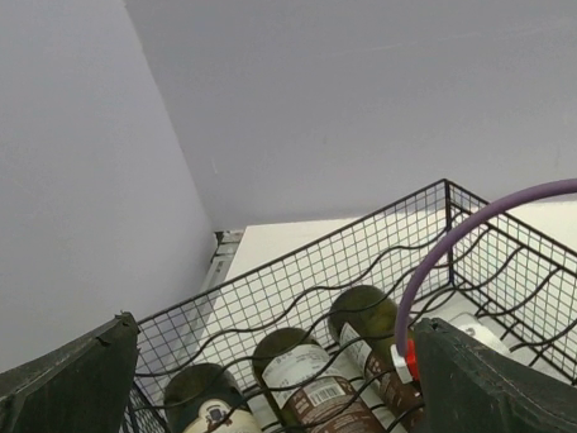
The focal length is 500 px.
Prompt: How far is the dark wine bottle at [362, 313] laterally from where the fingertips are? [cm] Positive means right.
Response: 6.9

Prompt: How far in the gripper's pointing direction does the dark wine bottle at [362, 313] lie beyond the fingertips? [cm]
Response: 19.7

